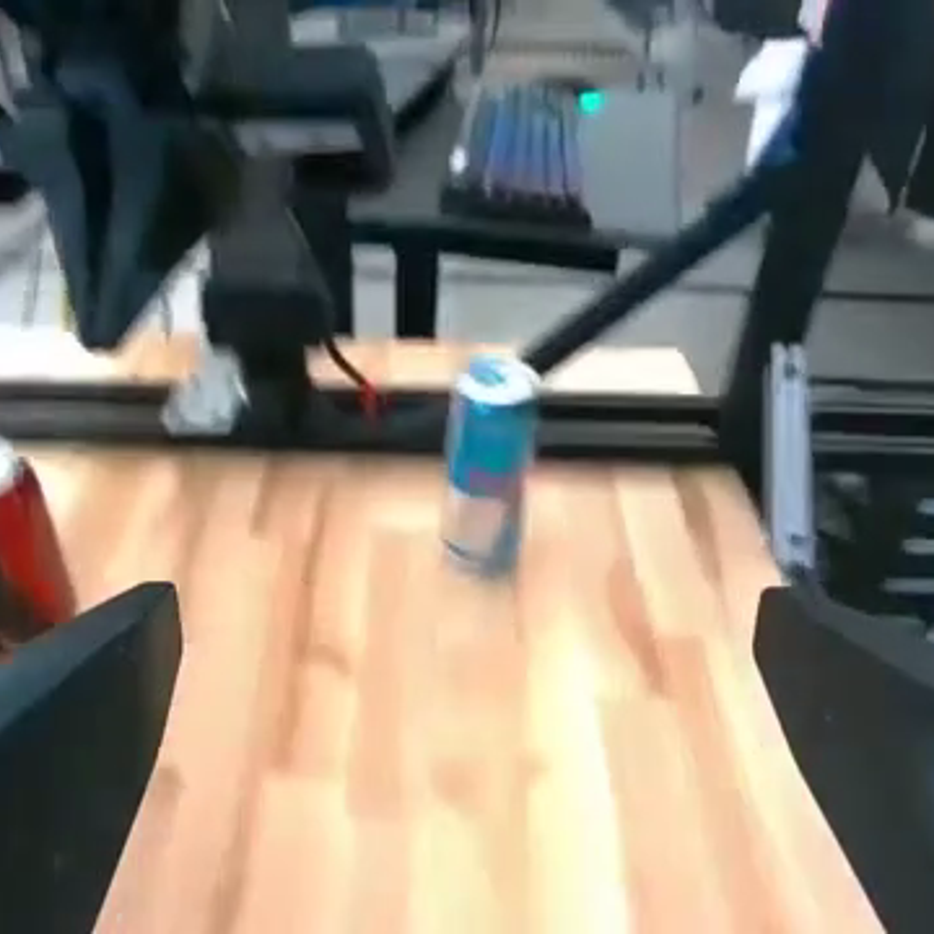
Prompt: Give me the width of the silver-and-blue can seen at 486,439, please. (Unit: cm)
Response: 4.8 centimetres

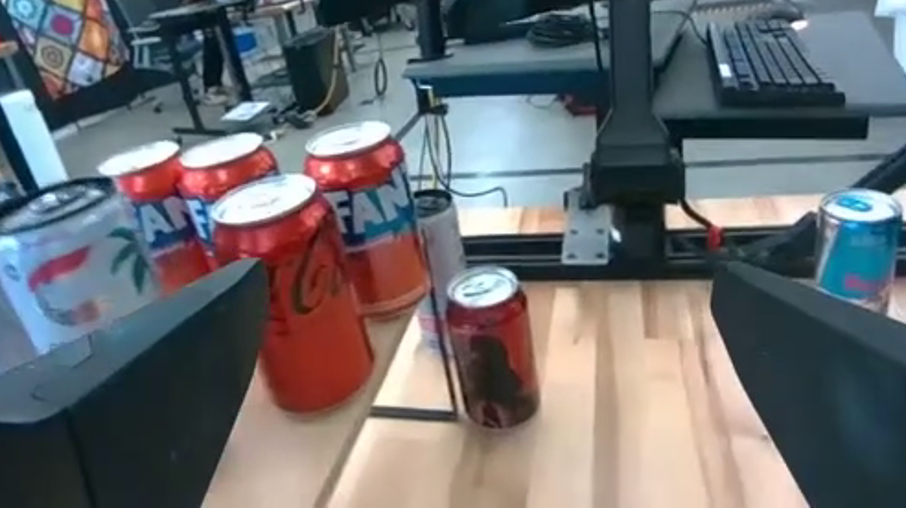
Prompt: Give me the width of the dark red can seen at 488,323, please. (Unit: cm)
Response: 5.9 centimetres

